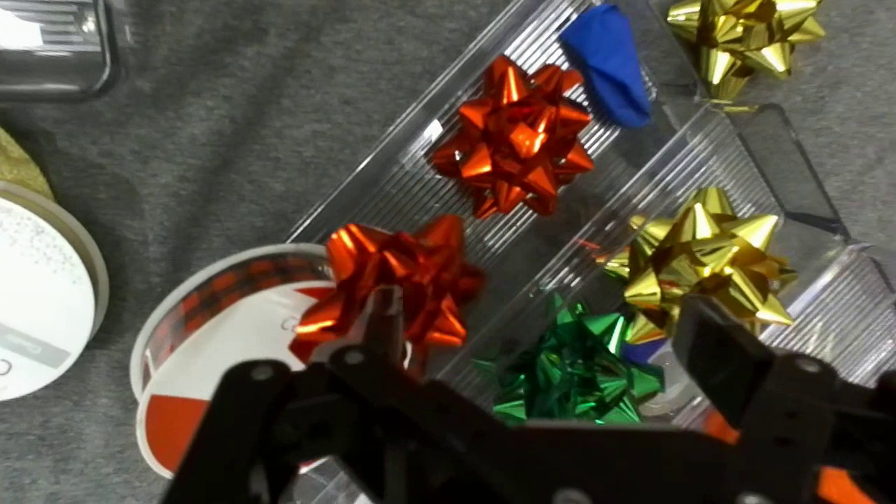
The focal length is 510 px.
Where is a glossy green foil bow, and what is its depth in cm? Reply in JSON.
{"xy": [568, 380], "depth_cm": 20.2}
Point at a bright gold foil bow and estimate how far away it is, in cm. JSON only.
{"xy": [698, 253], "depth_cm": 19.3}
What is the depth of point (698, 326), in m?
0.148
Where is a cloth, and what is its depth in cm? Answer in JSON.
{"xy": [191, 163], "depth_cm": 20.3}
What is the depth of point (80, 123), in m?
0.189
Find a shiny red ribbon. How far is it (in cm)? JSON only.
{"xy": [514, 156], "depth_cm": 20.2}
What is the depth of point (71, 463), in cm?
22.5
